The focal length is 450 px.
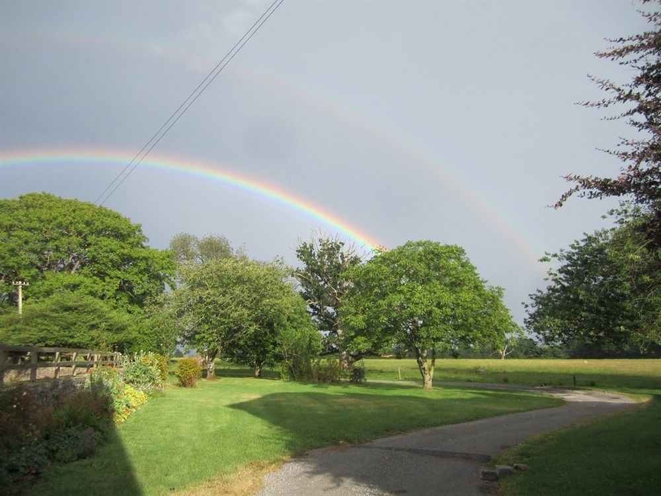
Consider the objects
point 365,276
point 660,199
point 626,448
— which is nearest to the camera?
point 660,199

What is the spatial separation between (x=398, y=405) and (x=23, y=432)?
1514cm

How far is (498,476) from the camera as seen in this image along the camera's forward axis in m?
8.19

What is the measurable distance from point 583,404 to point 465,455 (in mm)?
16344

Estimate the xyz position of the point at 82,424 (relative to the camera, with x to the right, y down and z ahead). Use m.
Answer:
(-5.85, 4.17, 10.55)

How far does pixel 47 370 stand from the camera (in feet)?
47.0

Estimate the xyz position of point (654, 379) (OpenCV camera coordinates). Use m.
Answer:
(28.81, 11.72, 39.81)

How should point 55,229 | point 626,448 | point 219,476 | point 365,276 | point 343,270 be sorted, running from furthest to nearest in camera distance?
point 343,270, point 55,229, point 365,276, point 626,448, point 219,476

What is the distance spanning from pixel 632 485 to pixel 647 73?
6197mm

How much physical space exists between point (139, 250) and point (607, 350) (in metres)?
39.5

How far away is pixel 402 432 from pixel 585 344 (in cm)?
2516

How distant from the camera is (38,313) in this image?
26.8 m

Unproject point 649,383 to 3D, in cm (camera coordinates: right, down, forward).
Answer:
(2669, 1131, 3750)

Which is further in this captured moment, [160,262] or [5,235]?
[160,262]

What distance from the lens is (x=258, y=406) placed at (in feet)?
63.6

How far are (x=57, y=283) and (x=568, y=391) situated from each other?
40.1 meters

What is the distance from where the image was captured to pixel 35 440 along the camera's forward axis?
8688mm

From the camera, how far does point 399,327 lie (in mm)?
30344

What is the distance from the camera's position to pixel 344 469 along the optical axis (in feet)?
29.4

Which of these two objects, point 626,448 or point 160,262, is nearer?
point 626,448

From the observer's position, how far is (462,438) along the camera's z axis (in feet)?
40.6

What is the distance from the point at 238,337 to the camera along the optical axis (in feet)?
129

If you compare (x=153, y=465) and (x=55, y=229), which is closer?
(x=153, y=465)
